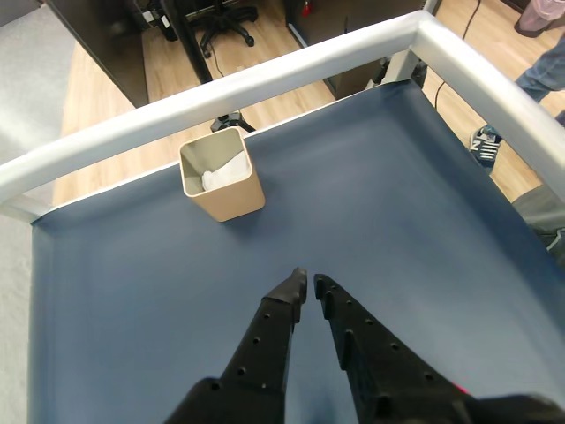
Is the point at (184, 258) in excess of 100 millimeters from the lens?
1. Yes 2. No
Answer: 1.
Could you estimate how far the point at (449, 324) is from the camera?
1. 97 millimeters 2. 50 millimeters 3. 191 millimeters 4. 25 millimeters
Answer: 3.
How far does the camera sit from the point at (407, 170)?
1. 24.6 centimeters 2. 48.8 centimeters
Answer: 1.
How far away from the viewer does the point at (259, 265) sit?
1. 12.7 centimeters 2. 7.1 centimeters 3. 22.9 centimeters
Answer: 3.
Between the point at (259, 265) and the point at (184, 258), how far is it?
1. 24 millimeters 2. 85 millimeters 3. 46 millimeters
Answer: 2.
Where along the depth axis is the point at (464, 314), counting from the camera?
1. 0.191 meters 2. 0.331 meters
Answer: 1.
